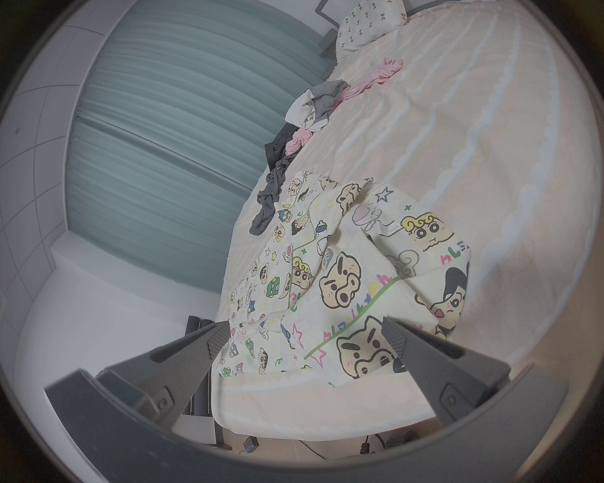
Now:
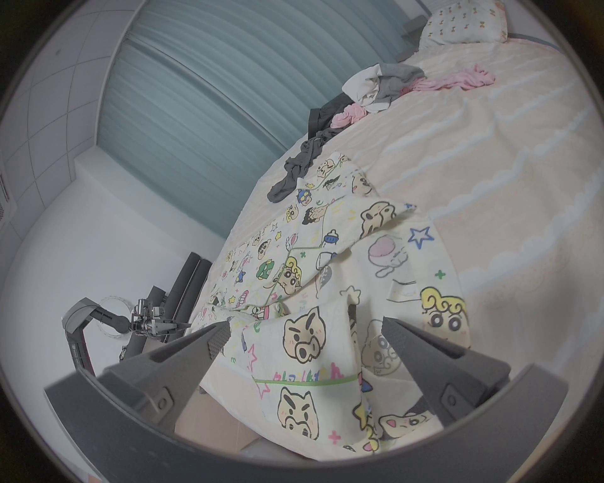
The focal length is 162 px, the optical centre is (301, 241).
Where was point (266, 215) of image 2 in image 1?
[255, 248]
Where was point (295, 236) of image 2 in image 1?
[290, 248]
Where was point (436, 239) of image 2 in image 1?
[395, 190]
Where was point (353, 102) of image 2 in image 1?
[298, 128]
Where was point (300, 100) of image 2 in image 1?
[249, 141]
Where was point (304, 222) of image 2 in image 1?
[293, 233]
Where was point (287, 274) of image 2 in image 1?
[297, 273]
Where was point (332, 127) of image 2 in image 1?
[288, 154]
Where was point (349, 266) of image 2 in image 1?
[343, 241]
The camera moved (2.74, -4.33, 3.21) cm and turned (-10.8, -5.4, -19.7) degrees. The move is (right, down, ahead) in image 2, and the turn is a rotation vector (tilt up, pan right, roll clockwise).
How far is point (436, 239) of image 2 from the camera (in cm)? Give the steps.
Same point in image 1: (395, 190)
Lens distortion: too large to triangulate
Depth by eye ≈ 11.3 cm
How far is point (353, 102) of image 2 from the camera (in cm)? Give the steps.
Same point in image 1: (298, 128)
Lens distortion: too large to triangulate
Depth by eye ≈ 43.6 cm
